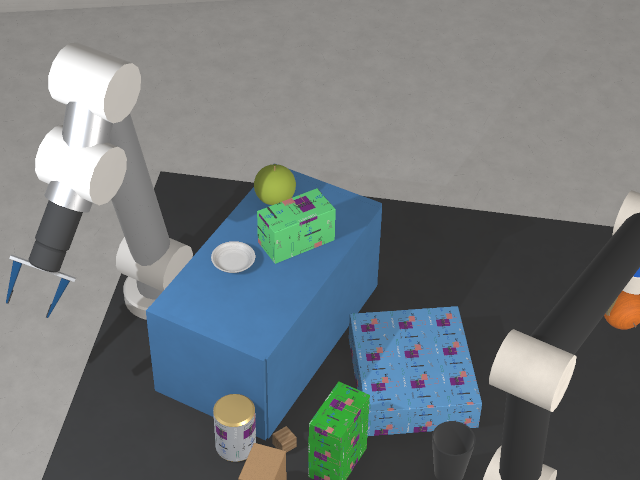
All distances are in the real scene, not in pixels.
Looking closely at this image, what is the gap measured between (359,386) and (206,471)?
0.326 m

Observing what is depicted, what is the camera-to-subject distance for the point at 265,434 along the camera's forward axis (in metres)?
2.419

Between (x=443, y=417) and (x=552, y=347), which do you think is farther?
(x=443, y=417)

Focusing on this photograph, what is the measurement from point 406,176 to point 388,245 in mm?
1583

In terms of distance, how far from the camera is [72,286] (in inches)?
156.80

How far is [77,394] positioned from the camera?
8.203 ft

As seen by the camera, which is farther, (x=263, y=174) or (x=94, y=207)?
(x=94, y=207)

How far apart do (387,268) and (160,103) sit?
206.4 centimetres

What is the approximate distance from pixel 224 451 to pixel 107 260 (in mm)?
1783

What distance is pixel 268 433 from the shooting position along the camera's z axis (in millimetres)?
2422

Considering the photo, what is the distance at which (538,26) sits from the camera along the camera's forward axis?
4979mm

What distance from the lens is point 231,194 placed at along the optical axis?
2907 mm

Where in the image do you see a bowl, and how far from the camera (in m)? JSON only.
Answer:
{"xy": [233, 257], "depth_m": 2.447}

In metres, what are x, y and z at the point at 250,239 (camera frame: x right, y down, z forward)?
(-0.131, -0.001, 2.487)

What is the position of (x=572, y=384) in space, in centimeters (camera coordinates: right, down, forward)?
(48.3, 27.7, 253.4)

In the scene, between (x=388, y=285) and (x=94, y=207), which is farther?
(x=94, y=207)

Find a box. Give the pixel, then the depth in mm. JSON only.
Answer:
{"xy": [414, 369], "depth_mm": 2462}

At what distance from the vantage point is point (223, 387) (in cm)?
238.6

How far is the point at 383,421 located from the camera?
7.914ft
